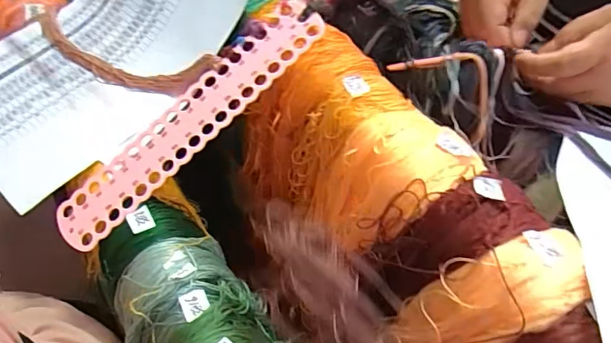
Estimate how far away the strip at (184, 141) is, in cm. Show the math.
Edge pixels: (66, 241), (311, 14)
Physical size: about 30.3 cm
Size in pixels = sqrt((311 - 66)^2 + (241 - 14)^2) = 334 px
Focal length: about 440 px
Depth = focal length * physical size / size in pixels = 440 * 30.3 / 334 = 39.9 cm
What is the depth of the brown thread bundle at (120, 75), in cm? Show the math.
Edge pixels: (38, 19), (215, 66)
Physical size: about 19.2 cm
Size in pixels = sqrt((215 - 38)^2 + (66 - 19)^2) = 183 px
Depth = focal length * physical size / size in pixels = 440 * 19.2 / 183 = 46.2 cm
